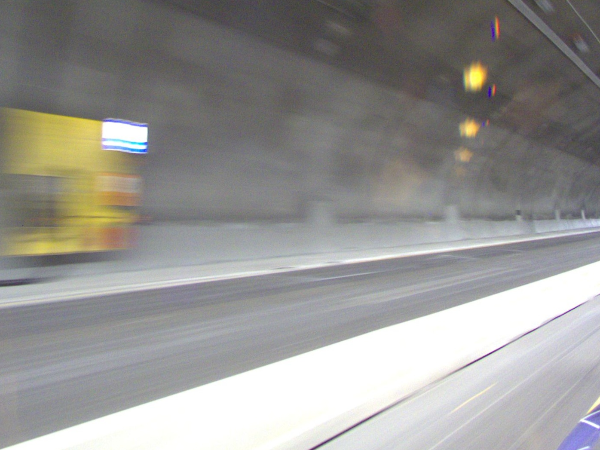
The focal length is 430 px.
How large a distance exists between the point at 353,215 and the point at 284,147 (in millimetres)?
4281

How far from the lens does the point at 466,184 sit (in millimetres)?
22585

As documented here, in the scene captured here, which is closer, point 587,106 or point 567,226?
point 587,106

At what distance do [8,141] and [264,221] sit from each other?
682cm

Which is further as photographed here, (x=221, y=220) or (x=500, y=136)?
(x=500, y=136)

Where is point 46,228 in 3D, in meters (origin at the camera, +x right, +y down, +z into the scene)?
(-4.67, 0.07, 7.39)

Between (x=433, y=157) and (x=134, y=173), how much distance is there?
1369 cm

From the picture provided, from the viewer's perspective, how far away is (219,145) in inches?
433

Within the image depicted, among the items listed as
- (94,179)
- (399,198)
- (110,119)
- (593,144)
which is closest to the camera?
(94,179)

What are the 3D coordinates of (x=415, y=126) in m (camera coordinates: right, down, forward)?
(4.37, -3.63, 16.83)

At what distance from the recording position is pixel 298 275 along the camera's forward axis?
983cm

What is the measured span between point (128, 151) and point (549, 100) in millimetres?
20635

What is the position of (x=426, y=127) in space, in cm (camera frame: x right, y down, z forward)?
(492, -369, 1737)

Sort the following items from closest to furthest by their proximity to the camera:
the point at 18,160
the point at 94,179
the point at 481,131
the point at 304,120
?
the point at 18,160 < the point at 94,179 < the point at 304,120 < the point at 481,131

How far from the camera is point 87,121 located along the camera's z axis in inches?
310

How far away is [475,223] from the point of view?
920 inches

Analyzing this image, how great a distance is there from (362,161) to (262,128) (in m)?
5.12

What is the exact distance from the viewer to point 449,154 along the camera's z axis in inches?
786

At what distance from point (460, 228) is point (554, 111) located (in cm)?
778

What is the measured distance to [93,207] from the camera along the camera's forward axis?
8123 millimetres

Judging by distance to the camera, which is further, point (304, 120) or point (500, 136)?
point (500, 136)

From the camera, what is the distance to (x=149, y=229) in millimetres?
9721

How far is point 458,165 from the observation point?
2121 cm
